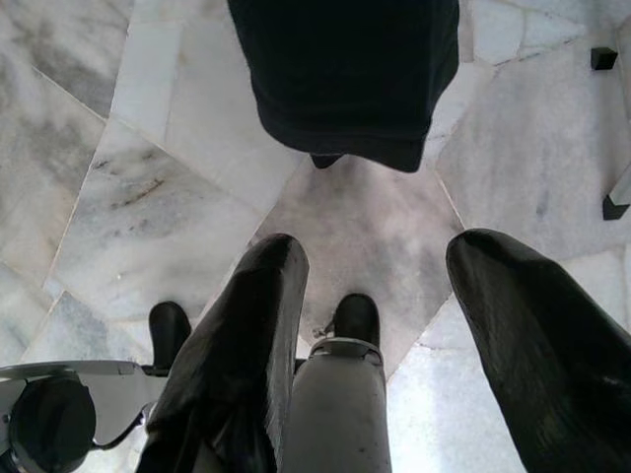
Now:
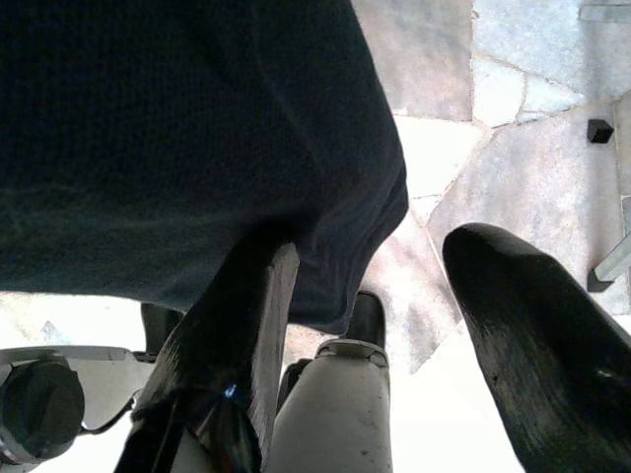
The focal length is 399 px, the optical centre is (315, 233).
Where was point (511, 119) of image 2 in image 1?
[512, 56]
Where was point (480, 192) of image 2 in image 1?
[487, 129]
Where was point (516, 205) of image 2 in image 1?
[524, 139]
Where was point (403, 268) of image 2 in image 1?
[415, 210]
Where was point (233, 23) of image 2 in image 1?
out of view
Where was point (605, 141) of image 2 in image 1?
[610, 67]
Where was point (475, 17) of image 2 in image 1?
out of view
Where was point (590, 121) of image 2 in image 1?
[592, 50]
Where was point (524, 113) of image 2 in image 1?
[525, 49]
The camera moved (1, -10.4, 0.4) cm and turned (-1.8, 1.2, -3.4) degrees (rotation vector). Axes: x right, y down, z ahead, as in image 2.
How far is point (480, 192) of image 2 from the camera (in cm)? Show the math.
Same point in image 1: (487, 129)
Lens distortion: small
Corrected for the turn = (487, 129) rotated by (1.8, -1.2, 3.4) degrees = (485, 127)
Shift in y = 127 − 192 = -65 px
Pixels from centre = 127 − 233 = -106 px
Depth = (focal length × move down − pixels from centre × move ahead) ÷ shift = (399 × (-10.4) − (-106) × 0.4) ÷ (-65) = (-4149.6 − (-42.4)) ÷ (-65) = -4107.2 ÷ (-65) = 63.2 cm
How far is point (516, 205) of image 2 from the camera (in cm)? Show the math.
Same point in image 1: (524, 139)
Lens distortion: small
Corrected for the turn = (524, 139) rotated by (1.8, -1.2, 3.4) degrees = (520, 139)
Shift in y = 139 − 205 = -66 px
Pixels from centre = 139 − 233 = -94 px
Depth = (focal length × move down − pixels from centre × move ahead) ÷ shift = (399 × (-10.4) − (-94) × 0.4) ÷ (-66) = (-4149.6 − (-37.6)) ÷ (-66) = -4112 ÷ (-66) = 62.3 cm
